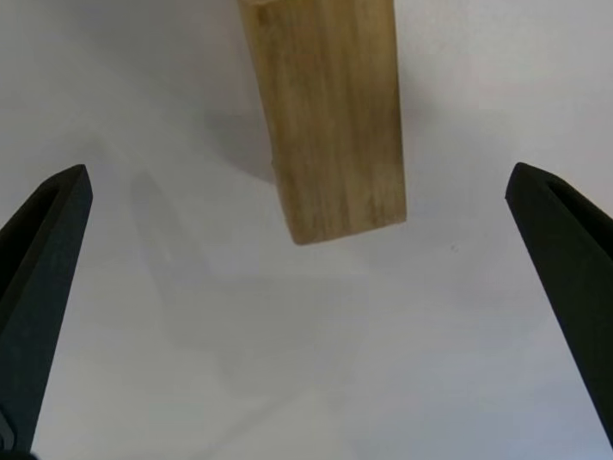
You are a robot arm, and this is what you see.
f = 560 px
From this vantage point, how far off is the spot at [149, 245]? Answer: Close to 7 inches.
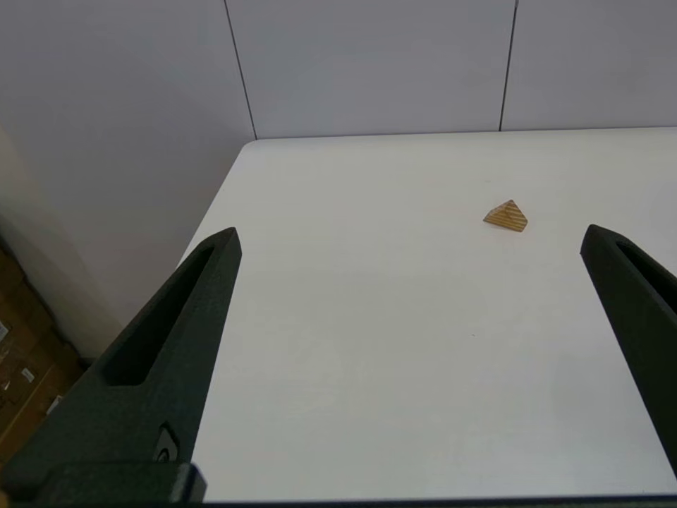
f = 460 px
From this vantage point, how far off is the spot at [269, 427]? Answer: Close to 14 inches.
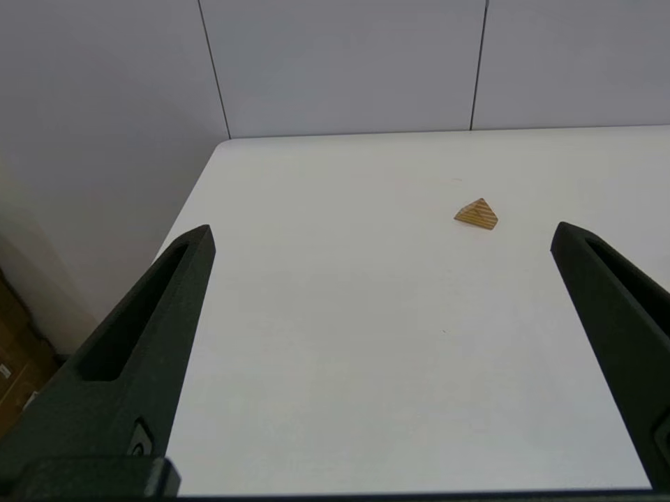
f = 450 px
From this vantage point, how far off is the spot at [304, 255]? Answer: Close to 20 inches.
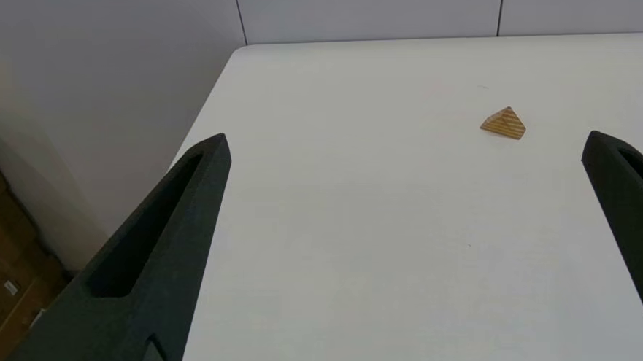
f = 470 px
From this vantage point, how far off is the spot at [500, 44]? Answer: Close to 27 inches.
